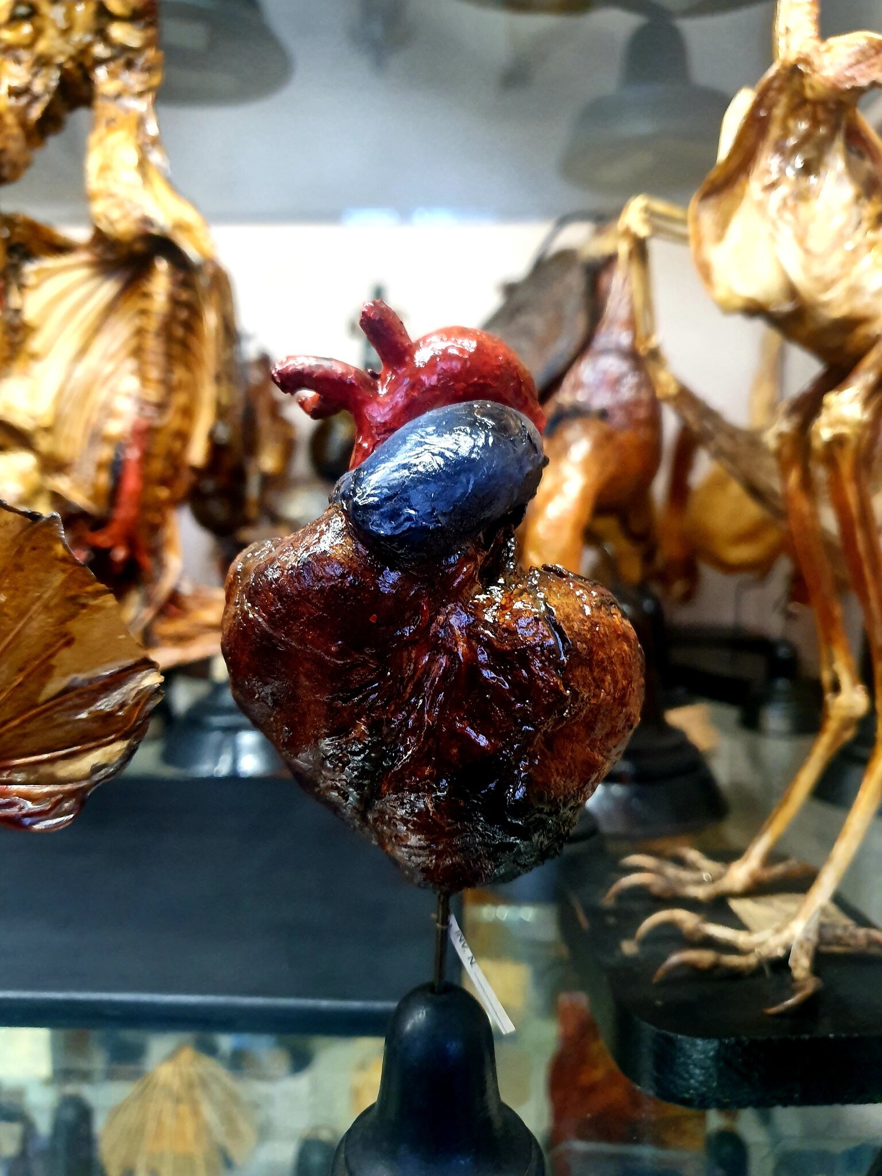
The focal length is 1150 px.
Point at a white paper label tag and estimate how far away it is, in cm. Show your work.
Position in the image: (479, 980)
Edge pixels: (451, 915), (507, 1034)
Apparent size = √((507 − 451)² + (1034 − 915)²) = 132 px
Real size ≈ 3.3 cm
Depth = focal length × real size / apparent size = 1150 × 3.3 / 132 = 28.8 cm
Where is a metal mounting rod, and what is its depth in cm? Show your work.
Position in the image: (441, 937)
Edge pixels: (437, 987), (444, 894)
Apparent size = √((444 − 437)² + (987 − 894)²) = 93 px
Real size ≈ 2.3 cm
Depth = focal length × real size / apparent size = 1150 × 2.3 / 93 = 28.4 cm
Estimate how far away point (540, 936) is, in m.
0.405
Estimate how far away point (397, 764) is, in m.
0.254
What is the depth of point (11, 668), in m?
0.263
